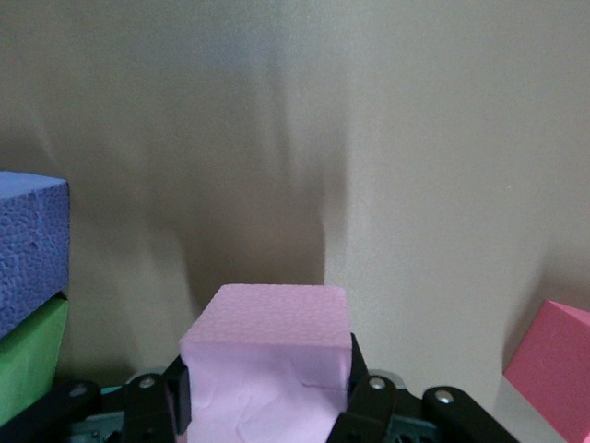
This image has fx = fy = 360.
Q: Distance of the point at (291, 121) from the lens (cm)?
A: Approximately 17.9 cm
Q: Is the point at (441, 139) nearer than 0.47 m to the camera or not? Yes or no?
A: Yes
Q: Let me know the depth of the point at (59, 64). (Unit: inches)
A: Approximately 6.4 in
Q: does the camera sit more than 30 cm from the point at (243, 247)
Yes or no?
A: No
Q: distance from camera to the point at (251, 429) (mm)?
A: Approximately 125 mm
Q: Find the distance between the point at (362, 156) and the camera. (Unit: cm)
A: Approximately 18.7 cm
